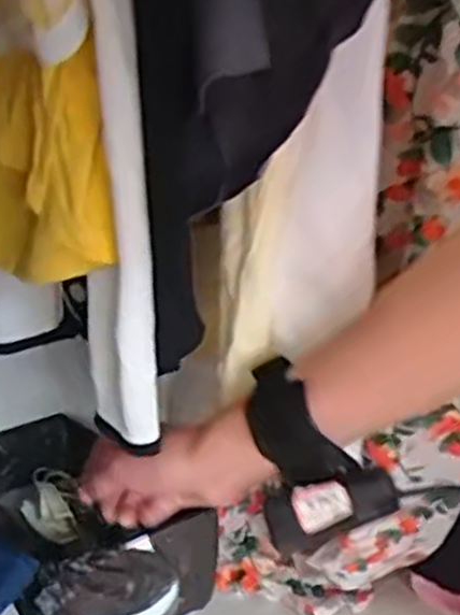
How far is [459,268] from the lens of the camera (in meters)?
0.40

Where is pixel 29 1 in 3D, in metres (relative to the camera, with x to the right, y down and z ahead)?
(-0.079, -0.116, 0.346)

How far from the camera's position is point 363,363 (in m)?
0.42

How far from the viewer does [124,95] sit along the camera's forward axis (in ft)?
1.24

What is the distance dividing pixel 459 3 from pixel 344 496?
28.3 cm

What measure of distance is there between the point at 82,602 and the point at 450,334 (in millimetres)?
362

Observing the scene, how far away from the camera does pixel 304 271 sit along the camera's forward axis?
0.47 metres

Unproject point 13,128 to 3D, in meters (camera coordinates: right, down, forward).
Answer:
(-0.111, -0.089, 0.442)

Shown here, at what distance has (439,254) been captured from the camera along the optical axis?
40.5cm

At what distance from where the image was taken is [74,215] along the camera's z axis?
1.309 feet

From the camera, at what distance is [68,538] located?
711 mm

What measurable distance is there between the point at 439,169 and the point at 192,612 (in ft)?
1.33

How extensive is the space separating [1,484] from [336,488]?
1.538 ft

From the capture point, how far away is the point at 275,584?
740 millimetres

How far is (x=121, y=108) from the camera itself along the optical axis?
380 mm

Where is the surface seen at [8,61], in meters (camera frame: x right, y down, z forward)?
(-0.112, -0.120, 0.441)
